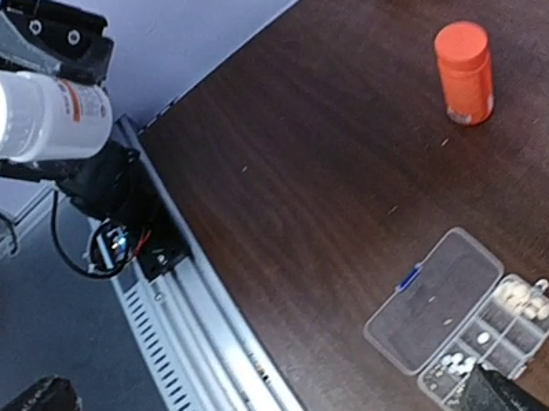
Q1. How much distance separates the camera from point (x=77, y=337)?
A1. 57.0 centimetres.

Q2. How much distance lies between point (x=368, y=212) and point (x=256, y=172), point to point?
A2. 15.8 centimetres.

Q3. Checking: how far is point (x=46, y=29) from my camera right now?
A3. 20.1 centimetres.

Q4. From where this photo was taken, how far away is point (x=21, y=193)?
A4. 72.0 centimetres.

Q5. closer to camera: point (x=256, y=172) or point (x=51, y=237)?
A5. Point (x=256, y=172).

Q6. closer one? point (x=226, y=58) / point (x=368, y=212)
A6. Point (x=368, y=212).

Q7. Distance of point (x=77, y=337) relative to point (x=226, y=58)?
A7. 51.2 centimetres.

